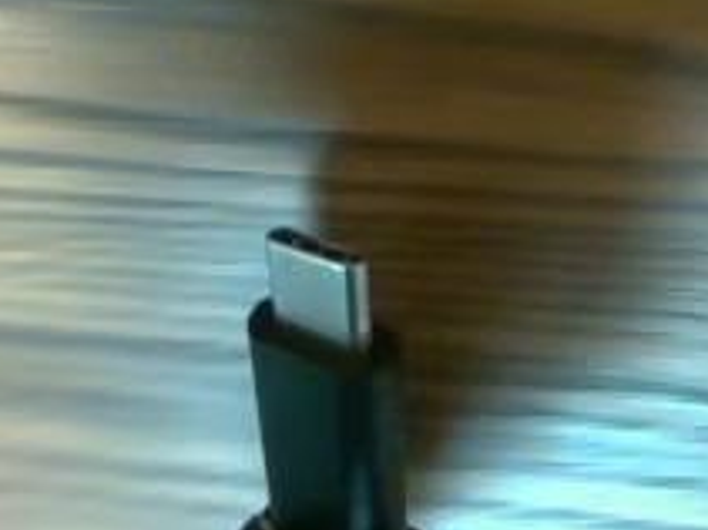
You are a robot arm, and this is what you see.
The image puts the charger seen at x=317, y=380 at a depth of 8.4 centimetres.
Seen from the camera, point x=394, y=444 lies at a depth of 8.9 centimetres.
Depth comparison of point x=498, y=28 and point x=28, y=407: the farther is point x=28, y=407.
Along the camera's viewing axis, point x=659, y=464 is 9.9 centimetres out.
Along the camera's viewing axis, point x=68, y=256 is 9.7 centimetres out.
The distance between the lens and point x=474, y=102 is 8.2 centimetres.
